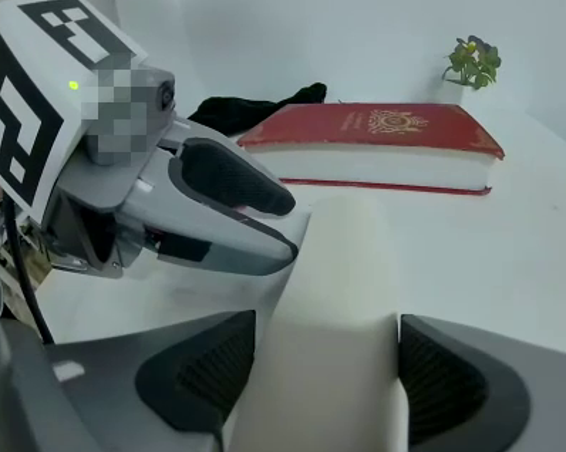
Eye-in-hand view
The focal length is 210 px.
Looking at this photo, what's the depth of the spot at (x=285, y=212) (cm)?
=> 18.6
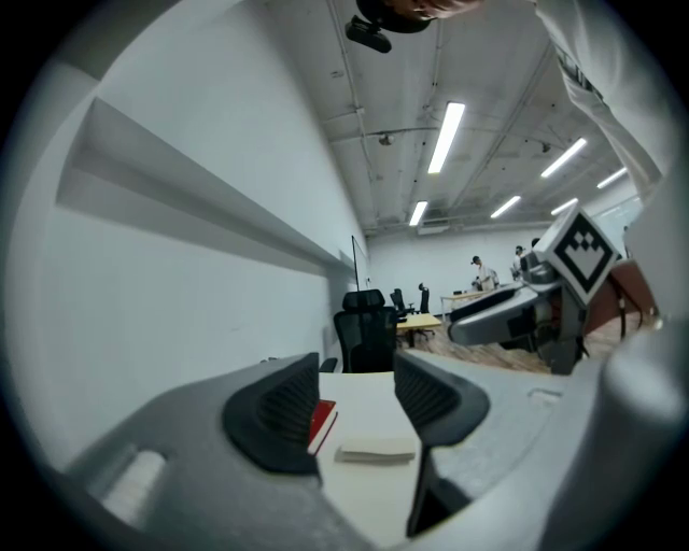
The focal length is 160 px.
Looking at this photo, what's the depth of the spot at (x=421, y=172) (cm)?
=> 251.1
